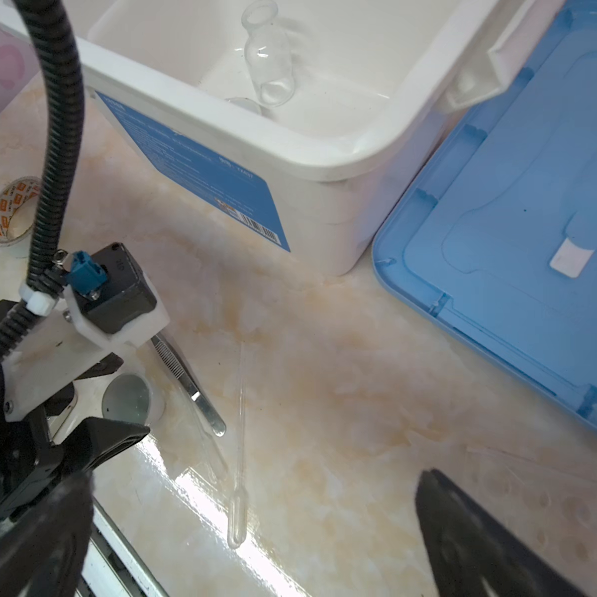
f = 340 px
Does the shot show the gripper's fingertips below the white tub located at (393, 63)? Yes.
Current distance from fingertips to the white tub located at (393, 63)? That's about 0.362 m.
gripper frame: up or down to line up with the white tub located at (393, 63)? Go up.
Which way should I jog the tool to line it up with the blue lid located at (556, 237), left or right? The blue lid located at (556, 237)? right.
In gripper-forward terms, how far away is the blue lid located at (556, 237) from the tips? It's 0.183 m.
